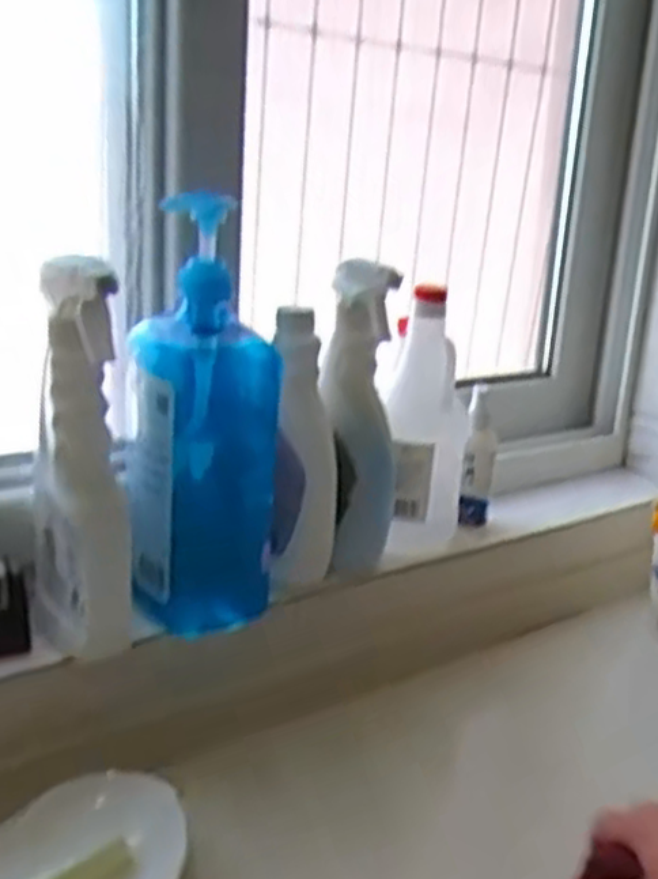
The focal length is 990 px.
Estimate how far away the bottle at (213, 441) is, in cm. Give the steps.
Endpoints: (202, 190), (202, 633)
True size ≈ 30.5 cm
Size in the image = 633 − 190 = 443 px
Depth = focal length × true size / size in the image = 990 × 30.5 / 443 = 68.2 cm
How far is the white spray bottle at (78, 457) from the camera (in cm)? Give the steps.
Endpoints: (84, 255), (84, 659)
True size ≈ 26.2 cm
Size in the image = 659 − 255 = 404 px
Depth = focal length × true size / size in the image = 990 × 26.2 / 404 = 64.2 cm
